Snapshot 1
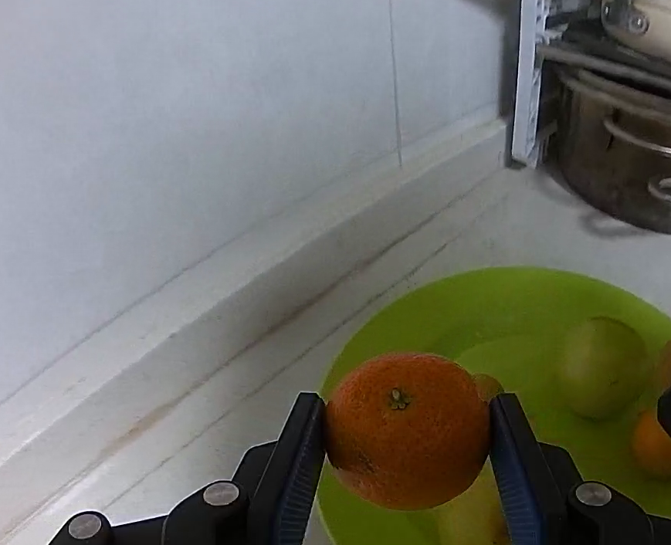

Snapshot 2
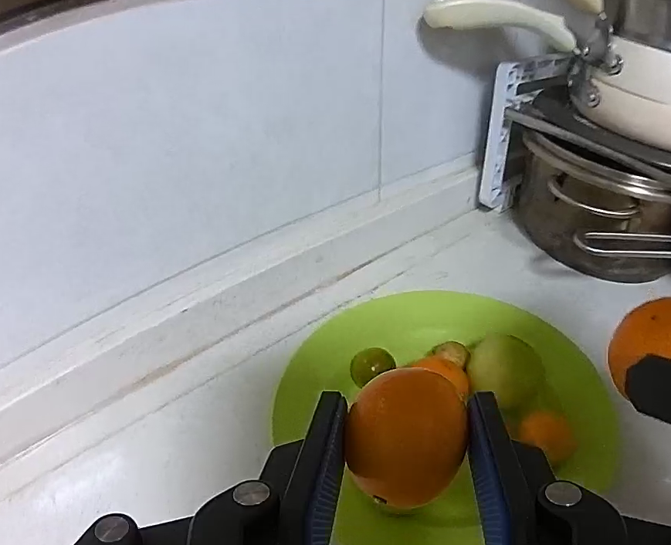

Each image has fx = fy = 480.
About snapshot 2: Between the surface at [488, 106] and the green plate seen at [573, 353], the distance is 27.6 centimetres.
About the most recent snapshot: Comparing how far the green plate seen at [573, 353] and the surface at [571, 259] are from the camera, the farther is the surface at [571, 259].
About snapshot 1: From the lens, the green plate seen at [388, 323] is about 25.9 centimetres away.
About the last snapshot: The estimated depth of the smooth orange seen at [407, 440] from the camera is 10.0 centimetres.
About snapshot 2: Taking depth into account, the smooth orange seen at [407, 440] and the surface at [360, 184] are 31.9 centimetres apart.
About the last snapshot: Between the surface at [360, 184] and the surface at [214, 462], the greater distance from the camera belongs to the surface at [360, 184].
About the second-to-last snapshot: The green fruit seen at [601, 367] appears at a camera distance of 18.6 centimetres.
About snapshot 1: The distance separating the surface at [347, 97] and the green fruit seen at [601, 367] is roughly 20.9 centimetres.
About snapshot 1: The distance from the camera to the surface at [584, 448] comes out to 19.4 centimetres.
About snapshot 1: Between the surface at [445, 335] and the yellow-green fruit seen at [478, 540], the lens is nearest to the yellow-green fruit seen at [478, 540].
